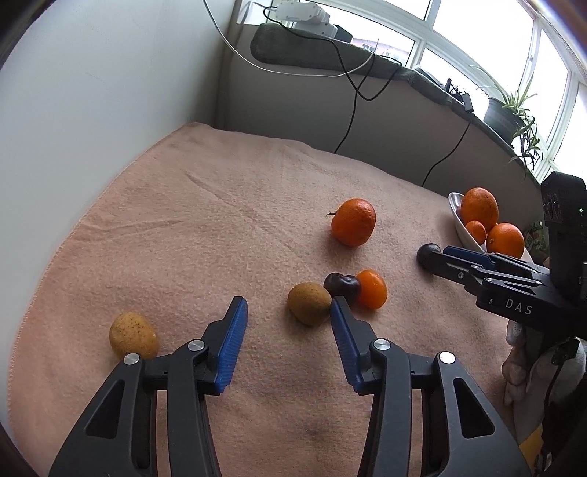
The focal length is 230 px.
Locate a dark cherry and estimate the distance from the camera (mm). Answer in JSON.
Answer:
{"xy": [341, 286], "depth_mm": 135}

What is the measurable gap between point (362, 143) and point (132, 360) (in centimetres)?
48.7

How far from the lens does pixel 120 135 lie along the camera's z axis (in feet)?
0.49

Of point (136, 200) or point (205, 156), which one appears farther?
point (205, 156)

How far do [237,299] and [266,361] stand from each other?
0.04 m

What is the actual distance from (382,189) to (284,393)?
258mm

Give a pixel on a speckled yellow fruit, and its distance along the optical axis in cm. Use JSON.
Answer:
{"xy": [134, 335], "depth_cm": 8.1}

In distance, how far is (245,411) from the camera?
0.09m

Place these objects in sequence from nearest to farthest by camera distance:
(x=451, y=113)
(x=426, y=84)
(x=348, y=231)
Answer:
(x=348, y=231), (x=426, y=84), (x=451, y=113)

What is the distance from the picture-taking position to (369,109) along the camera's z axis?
36.7 centimetres

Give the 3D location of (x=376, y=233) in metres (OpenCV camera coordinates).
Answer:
(0.085, -0.010, 0.209)

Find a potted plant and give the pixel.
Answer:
(510,110)

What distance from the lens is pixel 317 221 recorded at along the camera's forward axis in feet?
0.65

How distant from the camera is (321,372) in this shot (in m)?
0.11

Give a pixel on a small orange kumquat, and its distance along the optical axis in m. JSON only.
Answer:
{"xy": [372, 288], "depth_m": 0.143}

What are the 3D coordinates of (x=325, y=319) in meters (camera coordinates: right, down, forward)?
(0.021, 0.044, 0.126)

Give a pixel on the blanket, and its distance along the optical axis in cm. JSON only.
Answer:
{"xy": [183, 220], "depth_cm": 16.1}

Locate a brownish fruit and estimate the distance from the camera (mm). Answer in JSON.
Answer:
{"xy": [308, 303], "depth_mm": 121}

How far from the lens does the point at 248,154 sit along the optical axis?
252 millimetres

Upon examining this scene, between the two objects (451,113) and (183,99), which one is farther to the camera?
(451,113)

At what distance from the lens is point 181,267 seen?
134mm

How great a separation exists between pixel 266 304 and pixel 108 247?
122mm

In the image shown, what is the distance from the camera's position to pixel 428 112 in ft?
1.15
